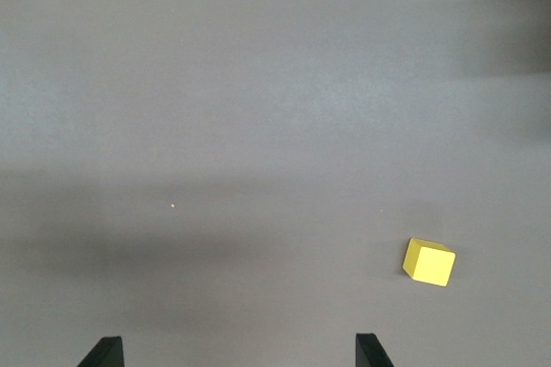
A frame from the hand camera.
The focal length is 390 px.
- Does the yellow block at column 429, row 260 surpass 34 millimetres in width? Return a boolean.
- True
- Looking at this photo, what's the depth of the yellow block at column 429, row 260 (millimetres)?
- 547 millimetres.
